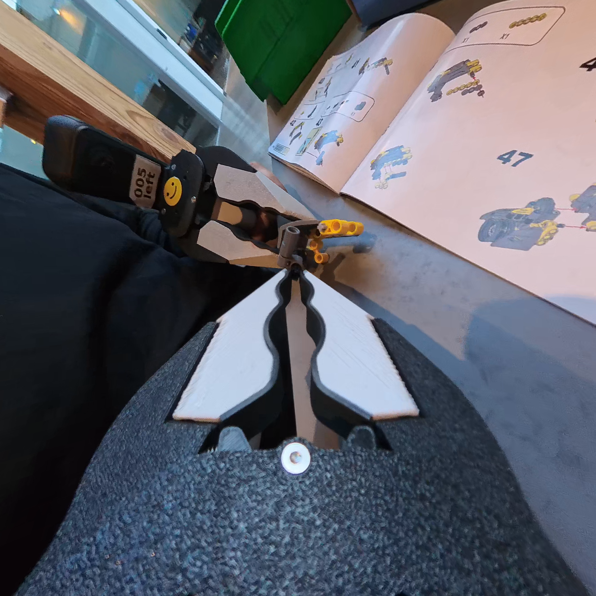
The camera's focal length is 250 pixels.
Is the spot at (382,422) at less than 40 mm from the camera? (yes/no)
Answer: no
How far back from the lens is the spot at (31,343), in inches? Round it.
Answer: roughly 7 in
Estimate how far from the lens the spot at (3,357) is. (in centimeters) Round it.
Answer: roughly 17 cm
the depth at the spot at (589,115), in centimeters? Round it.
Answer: roughly 11 cm
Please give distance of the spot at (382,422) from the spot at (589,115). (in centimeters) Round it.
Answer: roughly 16 cm
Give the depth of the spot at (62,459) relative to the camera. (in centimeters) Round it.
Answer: roughly 17 cm
